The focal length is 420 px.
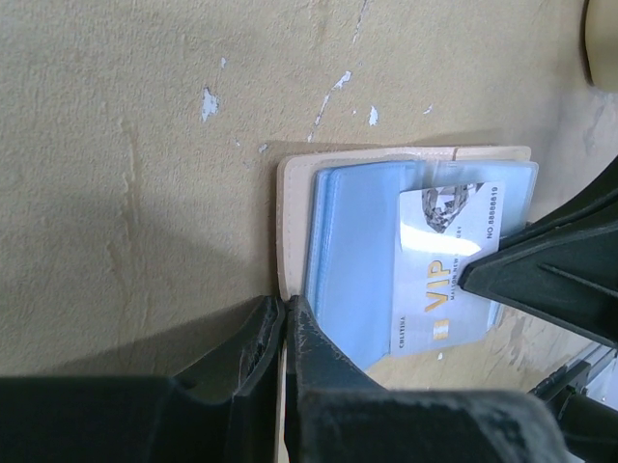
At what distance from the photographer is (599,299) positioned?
0.20 meters

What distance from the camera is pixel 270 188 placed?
0.455 feet

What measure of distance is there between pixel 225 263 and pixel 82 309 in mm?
43

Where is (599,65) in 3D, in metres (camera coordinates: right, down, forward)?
(0.197, -0.113, 0.280)

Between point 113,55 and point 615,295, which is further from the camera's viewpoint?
point 615,295

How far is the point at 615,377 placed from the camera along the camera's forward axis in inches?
26.06

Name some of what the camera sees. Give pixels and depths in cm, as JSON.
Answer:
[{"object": "white credit card", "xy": [448, 270], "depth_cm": 19.6}, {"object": "card holder", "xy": [291, 222], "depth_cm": 14.3}]

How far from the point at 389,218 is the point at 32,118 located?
12.5cm

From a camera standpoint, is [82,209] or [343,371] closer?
[343,371]

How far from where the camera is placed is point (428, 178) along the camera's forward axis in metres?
0.18

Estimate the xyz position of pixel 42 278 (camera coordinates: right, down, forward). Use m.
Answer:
(-0.065, 0.011, 0.100)

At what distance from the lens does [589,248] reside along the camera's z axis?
191 mm

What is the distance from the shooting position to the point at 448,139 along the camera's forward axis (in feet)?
0.66

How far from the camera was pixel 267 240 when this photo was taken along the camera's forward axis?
0.14m

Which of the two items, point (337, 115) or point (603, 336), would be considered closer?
point (337, 115)

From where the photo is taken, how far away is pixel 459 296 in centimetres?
20.5

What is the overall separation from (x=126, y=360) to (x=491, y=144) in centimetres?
20.8

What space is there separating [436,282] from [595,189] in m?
0.09
